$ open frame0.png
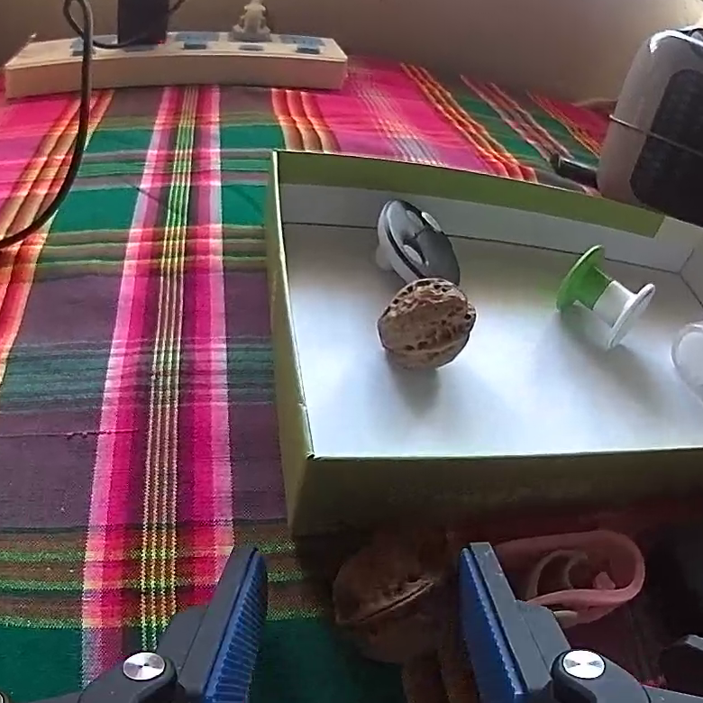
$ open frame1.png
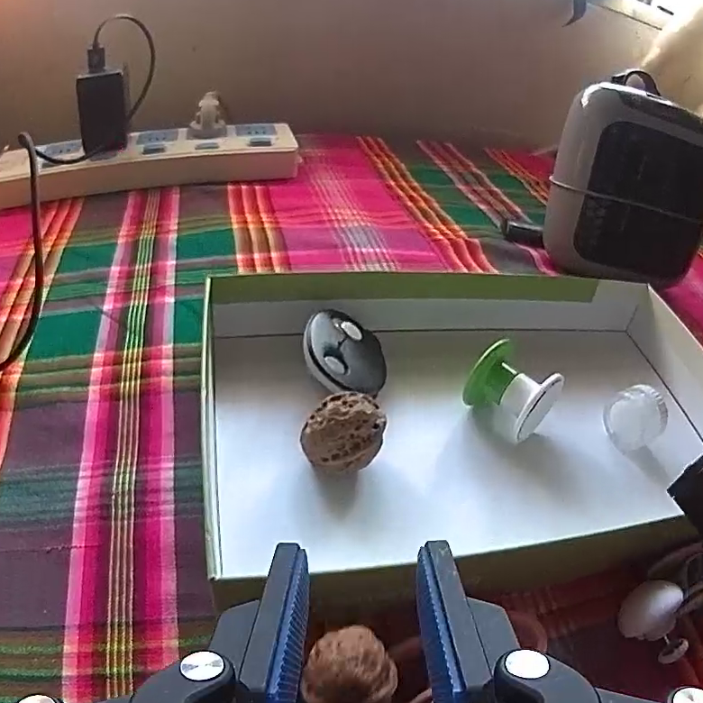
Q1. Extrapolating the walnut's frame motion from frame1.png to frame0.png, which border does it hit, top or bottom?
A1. top

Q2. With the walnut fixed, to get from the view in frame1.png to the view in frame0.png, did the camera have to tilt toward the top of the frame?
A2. no

